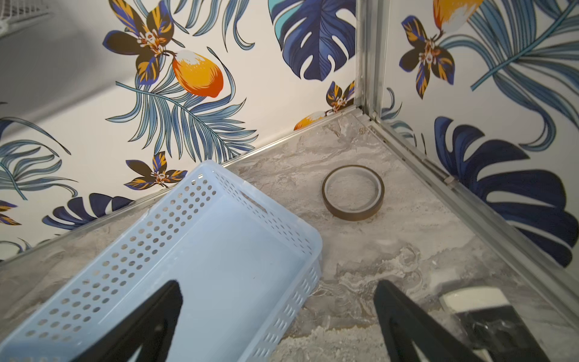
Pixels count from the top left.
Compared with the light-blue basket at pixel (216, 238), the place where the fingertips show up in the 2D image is lower.
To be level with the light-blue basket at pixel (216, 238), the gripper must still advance 20.3 centimeters.
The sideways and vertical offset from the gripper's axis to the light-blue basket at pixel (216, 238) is 11.3 centimeters left and 15.3 centimeters down.
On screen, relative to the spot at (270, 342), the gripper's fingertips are higher.
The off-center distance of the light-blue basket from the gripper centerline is 11.3 centimeters left.
